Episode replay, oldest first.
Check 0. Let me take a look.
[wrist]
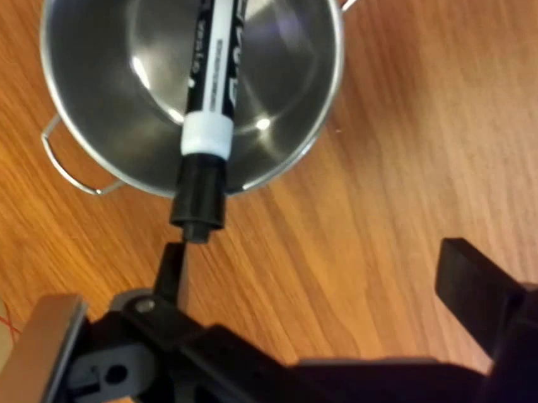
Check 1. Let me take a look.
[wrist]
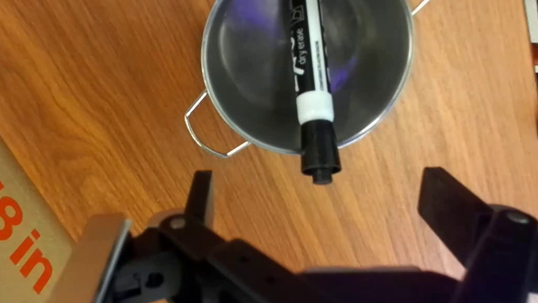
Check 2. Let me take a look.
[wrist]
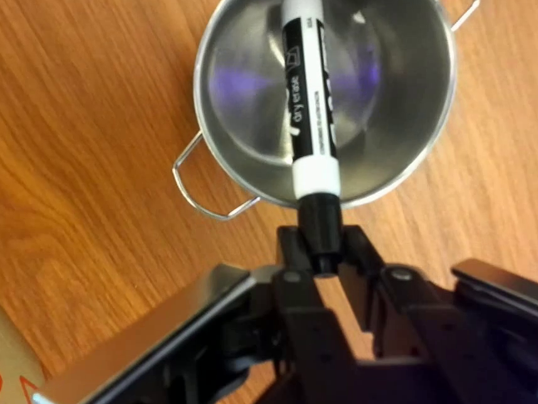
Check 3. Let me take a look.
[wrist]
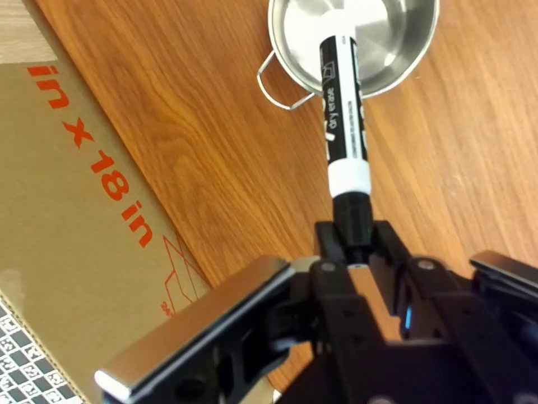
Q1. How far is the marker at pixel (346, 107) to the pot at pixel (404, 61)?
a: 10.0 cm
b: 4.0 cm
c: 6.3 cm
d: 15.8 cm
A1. a: 10.0 cm

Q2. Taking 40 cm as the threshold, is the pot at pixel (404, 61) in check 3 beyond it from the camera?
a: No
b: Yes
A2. a: No

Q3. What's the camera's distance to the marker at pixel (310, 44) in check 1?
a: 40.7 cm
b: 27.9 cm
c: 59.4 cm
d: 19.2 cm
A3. d: 19.2 cm

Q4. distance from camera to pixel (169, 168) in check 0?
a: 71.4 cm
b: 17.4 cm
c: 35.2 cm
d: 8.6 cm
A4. b: 17.4 cm

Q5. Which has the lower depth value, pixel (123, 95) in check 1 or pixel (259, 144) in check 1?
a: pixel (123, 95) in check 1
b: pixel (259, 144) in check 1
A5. b: pixel (259, 144) in check 1

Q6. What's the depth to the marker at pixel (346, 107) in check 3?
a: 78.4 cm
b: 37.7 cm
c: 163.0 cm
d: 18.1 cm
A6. d: 18.1 cm

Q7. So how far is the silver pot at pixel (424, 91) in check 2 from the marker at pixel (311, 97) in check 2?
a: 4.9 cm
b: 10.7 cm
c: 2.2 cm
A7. a: 4.9 cm

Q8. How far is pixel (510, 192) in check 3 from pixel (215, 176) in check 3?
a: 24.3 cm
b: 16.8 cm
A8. a: 24.3 cm

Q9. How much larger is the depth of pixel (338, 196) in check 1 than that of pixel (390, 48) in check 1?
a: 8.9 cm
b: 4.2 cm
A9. a: 8.9 cm

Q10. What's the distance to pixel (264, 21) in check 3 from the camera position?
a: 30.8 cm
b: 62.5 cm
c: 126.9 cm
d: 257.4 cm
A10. a: 30.8 cm

